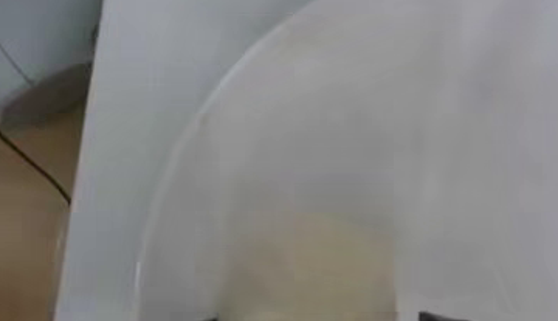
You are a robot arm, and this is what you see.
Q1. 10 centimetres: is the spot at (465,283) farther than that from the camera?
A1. Yes

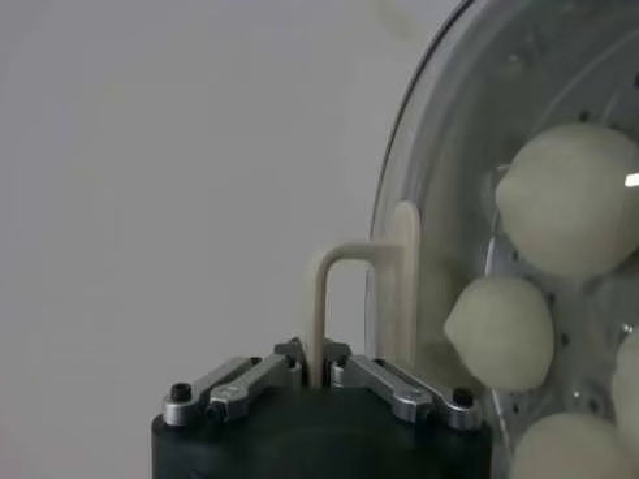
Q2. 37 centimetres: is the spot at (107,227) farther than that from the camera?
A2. Yes

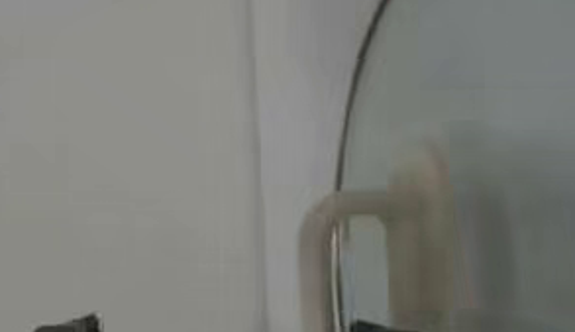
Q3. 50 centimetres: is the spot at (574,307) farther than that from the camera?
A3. No

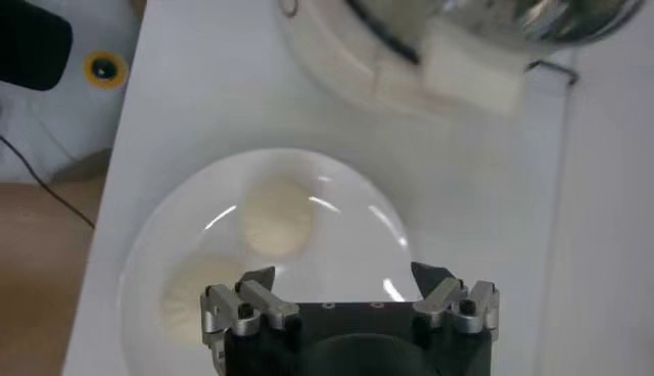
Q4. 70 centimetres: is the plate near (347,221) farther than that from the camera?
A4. No

